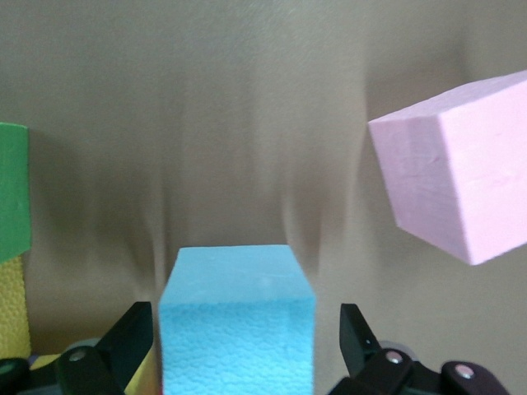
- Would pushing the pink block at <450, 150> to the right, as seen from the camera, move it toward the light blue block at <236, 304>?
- no
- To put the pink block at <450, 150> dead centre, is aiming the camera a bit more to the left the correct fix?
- no
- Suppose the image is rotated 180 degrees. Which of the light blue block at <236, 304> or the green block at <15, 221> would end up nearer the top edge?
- the light blue block
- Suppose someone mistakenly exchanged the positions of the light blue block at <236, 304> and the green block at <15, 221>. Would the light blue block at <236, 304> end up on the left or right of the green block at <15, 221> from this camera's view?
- left
